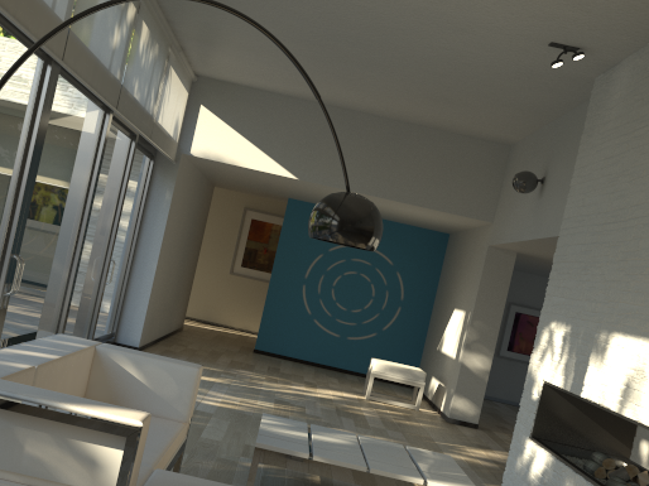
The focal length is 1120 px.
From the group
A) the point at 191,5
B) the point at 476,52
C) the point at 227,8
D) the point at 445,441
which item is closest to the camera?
the point at 227,8

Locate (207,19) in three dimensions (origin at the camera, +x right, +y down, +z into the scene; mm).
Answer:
(-942, -1795, 9057)

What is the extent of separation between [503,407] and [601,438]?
27.5ft

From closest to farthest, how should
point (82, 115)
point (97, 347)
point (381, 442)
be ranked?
point (97, 347) → point (381, 442) → point (82, 115)

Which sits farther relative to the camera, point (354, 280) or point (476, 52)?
point (354, 280)

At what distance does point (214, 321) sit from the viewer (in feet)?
63.2

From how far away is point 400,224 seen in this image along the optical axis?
15524 mm

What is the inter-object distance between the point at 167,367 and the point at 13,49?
5.76ft

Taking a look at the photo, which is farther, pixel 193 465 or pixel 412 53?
pixel 412 53

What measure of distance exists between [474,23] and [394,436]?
13.2 feet

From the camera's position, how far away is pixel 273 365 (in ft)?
46.4

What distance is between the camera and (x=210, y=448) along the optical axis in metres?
7.11

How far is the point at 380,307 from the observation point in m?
15.5

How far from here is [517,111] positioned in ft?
33.1

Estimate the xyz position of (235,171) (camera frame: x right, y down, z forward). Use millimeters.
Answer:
(-1023, -822, 12839)

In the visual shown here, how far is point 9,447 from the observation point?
352 centimetres

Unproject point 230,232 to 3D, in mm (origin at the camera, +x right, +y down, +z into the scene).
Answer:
(-1628, -172, 19306)

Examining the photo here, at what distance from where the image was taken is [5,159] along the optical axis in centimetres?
583

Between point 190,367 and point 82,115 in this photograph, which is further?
point 82,115

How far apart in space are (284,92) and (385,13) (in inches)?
174

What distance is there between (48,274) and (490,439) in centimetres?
554

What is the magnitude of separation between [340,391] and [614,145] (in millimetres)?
6247

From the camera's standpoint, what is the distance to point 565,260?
25.3 feet
